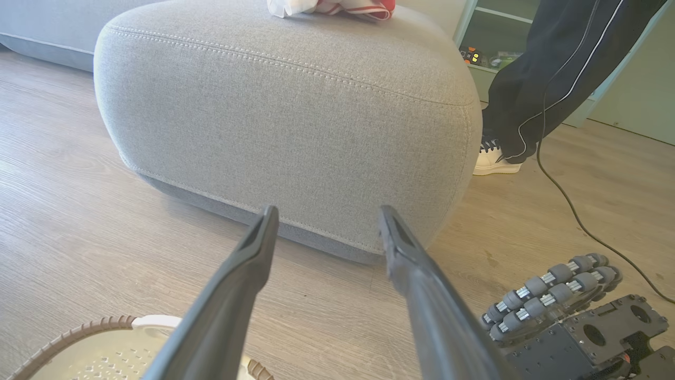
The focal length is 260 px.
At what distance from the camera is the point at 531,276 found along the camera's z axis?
55.1cm

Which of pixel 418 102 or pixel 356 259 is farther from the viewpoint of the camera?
pixel 356 259

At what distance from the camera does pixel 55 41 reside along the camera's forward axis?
2.665ft

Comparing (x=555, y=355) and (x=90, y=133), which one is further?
(x=90, y=133)

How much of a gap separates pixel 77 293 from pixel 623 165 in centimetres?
187.9

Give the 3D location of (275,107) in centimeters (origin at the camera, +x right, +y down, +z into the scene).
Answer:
(-7.0, -8.6, 29.7)

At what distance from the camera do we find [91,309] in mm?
352

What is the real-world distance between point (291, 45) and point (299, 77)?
0.045 m

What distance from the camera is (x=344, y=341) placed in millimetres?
381

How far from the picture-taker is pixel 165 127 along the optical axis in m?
0.354

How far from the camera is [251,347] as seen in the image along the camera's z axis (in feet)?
1.163

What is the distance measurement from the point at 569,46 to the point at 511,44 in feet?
2.983

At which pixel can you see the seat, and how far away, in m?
[285,116], 0.298 m

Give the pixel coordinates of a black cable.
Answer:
(576, 216)

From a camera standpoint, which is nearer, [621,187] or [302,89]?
[302,89]

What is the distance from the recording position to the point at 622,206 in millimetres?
841

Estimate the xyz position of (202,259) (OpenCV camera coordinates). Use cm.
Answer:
(-23.3, 13.4, 44.6)

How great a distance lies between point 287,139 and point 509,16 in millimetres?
1479

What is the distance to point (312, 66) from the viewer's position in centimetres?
28.4
